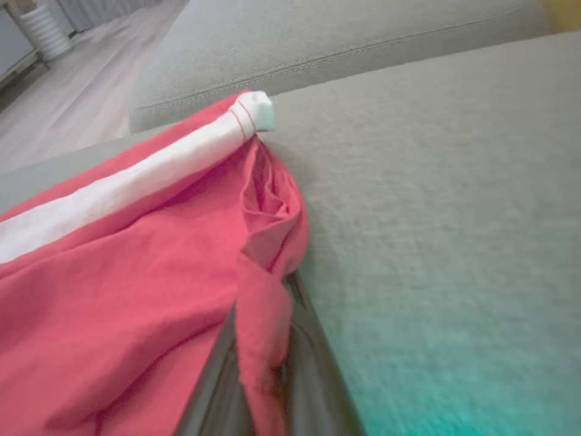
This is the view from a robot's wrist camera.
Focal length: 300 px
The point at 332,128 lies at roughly 6.7 inches from the camera.
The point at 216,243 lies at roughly 4.5 inches from the camera.
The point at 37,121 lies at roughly 60.0 inches from the camera.
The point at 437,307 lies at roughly 3.6 inches from the camera.
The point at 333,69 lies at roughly 14.1 inches from the camera.
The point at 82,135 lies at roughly 48.6 inches from the camera.
